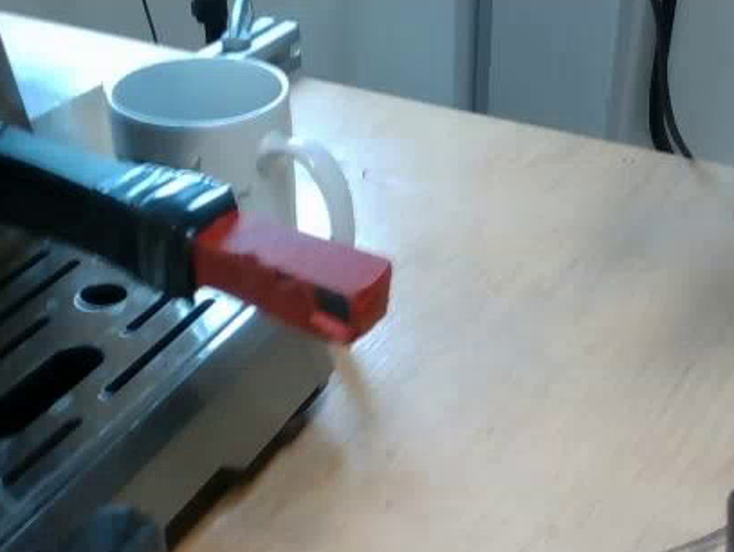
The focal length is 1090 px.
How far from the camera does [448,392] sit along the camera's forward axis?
461mm

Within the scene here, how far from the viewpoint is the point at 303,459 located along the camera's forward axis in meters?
0.43

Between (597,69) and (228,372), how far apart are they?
97.5cm

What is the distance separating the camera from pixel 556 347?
1.602 feet

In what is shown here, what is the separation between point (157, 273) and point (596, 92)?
1.08m

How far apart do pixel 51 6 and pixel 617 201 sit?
3.381 feet

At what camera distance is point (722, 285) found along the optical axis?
1.738 feet

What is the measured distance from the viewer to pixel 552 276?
1.769 feet

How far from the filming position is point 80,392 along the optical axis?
374mm

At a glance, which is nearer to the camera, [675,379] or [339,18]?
[675,379]

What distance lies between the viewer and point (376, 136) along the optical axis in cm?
67.8

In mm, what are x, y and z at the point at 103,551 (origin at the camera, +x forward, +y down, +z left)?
(103, 26, 25)

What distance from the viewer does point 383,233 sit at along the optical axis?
0.57 m

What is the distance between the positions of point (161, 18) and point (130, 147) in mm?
933

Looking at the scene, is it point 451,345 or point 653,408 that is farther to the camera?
point 451,345

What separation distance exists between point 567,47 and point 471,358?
870mm

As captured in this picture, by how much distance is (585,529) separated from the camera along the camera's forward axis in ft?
1.28

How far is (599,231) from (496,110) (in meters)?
0.80

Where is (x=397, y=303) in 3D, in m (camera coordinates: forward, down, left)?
(0.520, 0.013, -0.015)

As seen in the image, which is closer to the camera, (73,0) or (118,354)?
(118,354)

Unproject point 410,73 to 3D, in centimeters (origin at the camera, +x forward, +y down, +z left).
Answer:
(133.0, -24.3, -5.2)

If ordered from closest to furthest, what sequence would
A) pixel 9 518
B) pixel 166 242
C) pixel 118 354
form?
pixel 166 242, pixel 9 518, pixel 118 354

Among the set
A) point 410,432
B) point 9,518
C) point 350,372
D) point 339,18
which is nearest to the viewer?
point 9,518
